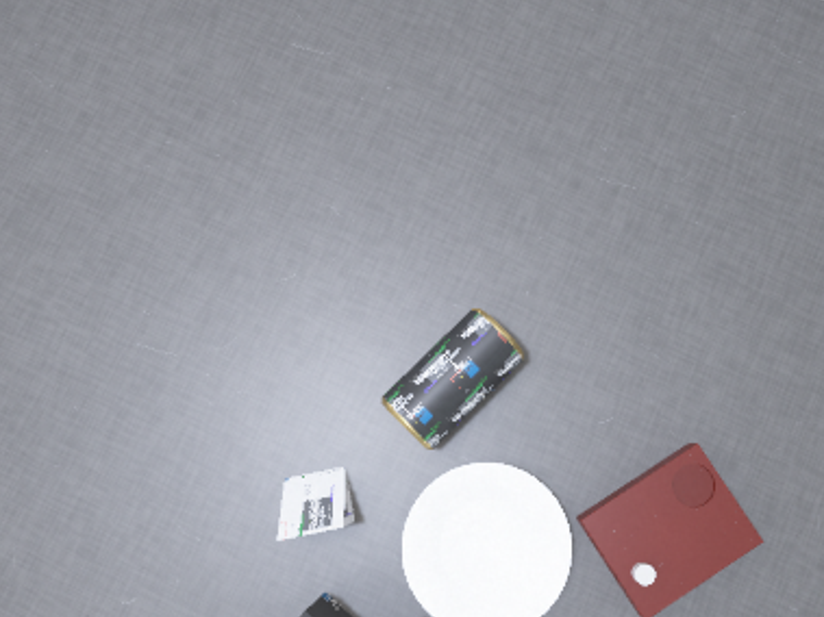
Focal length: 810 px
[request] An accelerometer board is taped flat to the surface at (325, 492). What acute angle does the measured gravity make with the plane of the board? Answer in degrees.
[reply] 38
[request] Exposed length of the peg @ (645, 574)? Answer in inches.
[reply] 0.6
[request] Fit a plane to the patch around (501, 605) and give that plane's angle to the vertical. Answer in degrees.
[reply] 65
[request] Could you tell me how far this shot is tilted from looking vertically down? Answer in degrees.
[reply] 11
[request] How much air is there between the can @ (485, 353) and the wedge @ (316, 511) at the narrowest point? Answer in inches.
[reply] 2.6
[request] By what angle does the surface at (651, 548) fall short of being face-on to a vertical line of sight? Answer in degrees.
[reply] 0
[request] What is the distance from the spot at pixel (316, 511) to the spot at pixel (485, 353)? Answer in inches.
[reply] 8.0
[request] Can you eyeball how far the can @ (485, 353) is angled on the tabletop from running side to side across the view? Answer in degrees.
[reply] 44
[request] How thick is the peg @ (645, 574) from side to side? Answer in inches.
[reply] 0.7
